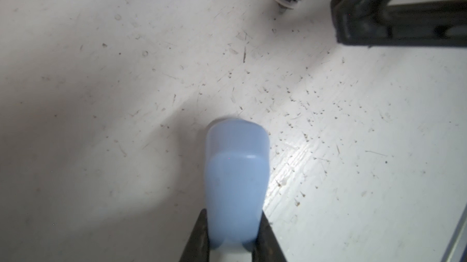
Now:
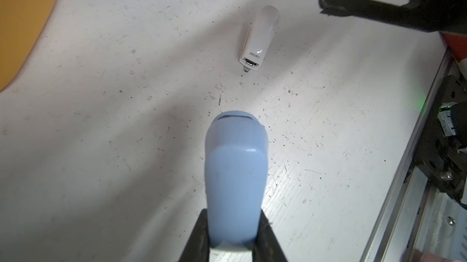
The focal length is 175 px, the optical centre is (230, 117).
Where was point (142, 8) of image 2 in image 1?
out of view
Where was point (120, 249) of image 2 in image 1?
[120, 259]
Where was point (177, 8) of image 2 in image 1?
out of view
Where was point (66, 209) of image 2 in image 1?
[43, 208]
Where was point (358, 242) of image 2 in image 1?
[435, 246]
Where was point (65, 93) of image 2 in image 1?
[27, 49]
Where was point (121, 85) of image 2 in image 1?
[105, 35]
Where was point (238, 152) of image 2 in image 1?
moved
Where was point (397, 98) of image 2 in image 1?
out of view
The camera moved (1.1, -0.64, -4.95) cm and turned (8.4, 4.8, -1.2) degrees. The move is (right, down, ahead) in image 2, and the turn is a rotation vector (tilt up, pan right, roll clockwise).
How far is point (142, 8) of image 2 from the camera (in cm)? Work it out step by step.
In image 1: out of view, so can't triangulate
Depth by eye ~ 18.7 cm
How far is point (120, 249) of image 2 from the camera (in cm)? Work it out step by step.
In image 1: (120, 259)
Lens distortion: small, but non-square pixels can throw off triangulation
Depth by eye ~ 12.8 cm
